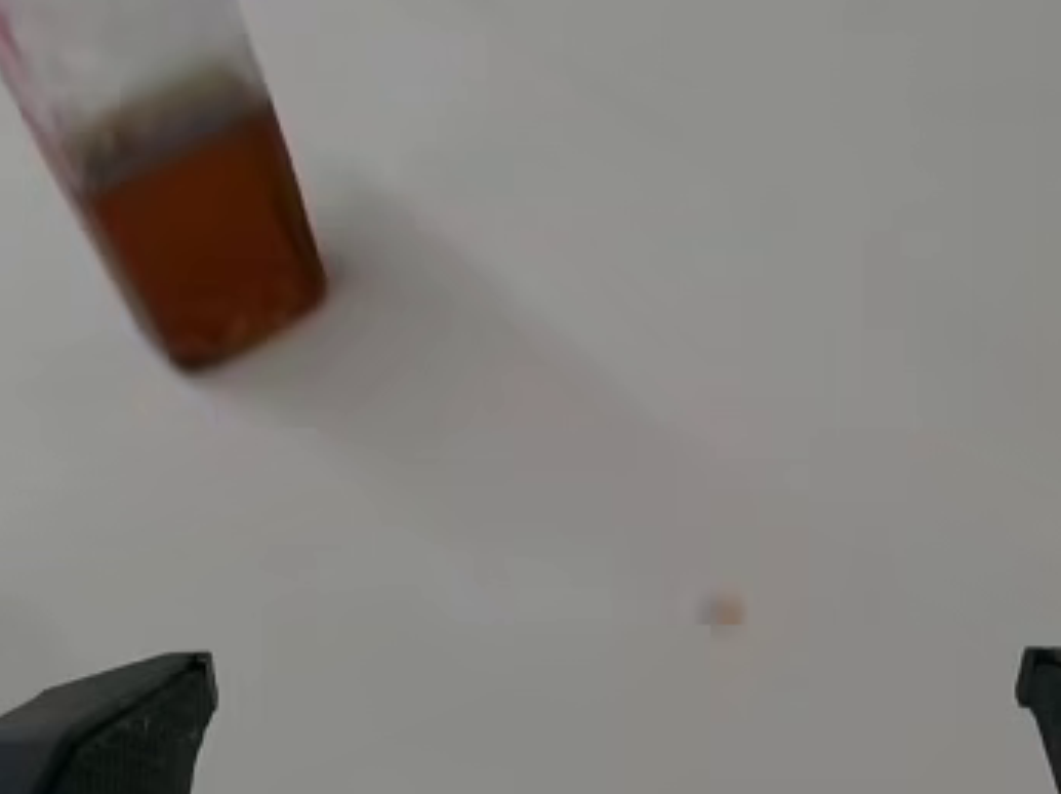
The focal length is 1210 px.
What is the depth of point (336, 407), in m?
0.331
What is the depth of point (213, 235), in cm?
31.3
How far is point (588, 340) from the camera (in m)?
0.330
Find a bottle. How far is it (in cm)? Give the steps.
Position in the image: (130, 115)
Edge pixels: (28, 123), (240, 25)
Span in the image = √((240 - 28)² + (123 - 25)²) = 234 px
Actual span ≈ 5.5 cm
Distance from the camera = focal length · actual span / span in the image = 1210 · 5.5 / 234 = 28.4 cm
